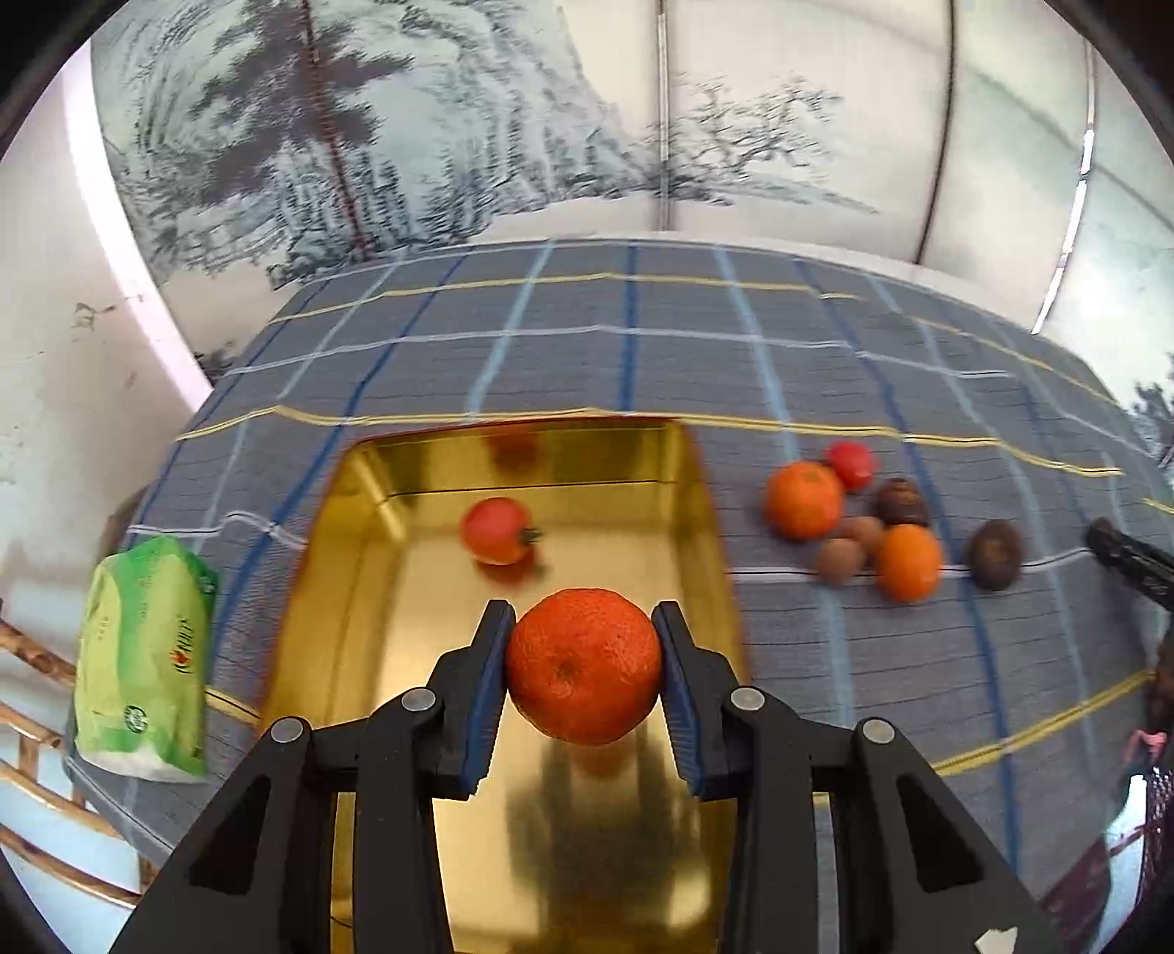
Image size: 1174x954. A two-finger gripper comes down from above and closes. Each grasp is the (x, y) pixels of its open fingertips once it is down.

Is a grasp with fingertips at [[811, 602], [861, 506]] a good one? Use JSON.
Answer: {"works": true}

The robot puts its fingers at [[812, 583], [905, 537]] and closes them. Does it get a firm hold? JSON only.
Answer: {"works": false, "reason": "blocked"}

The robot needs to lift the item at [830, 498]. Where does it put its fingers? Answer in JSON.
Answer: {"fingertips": [[834, 604], [854, 512]]}

